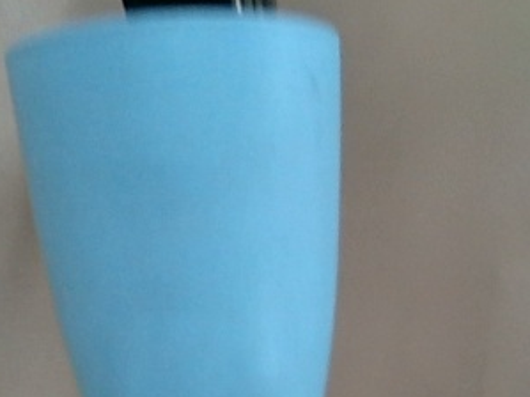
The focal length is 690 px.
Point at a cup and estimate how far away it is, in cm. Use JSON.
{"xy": [181, 126], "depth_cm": 13.6}
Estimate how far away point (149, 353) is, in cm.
15.5
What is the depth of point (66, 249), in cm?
15.5
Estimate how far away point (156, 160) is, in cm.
13.8
